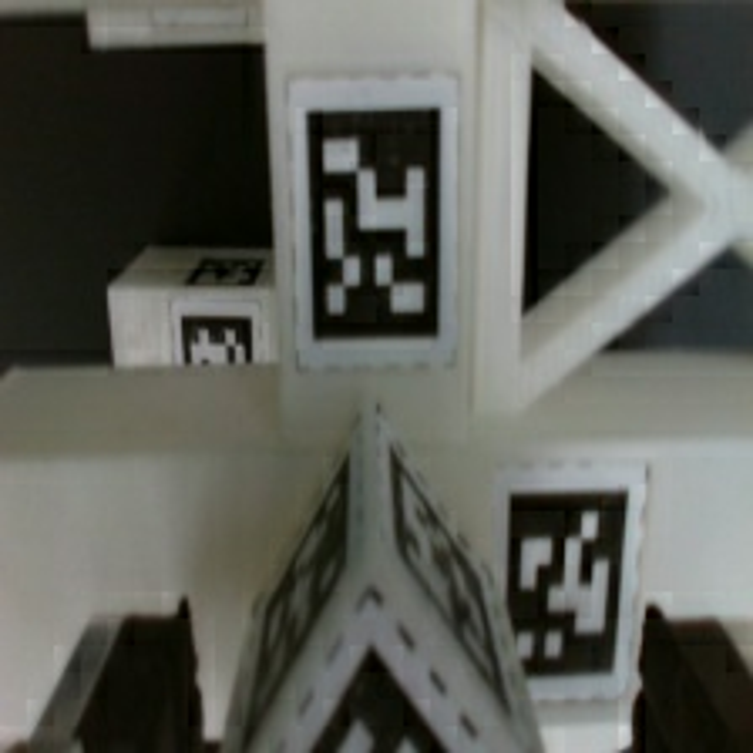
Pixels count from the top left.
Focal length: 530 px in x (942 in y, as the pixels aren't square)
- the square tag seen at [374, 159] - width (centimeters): 2.4
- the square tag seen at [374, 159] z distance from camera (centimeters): 7.9
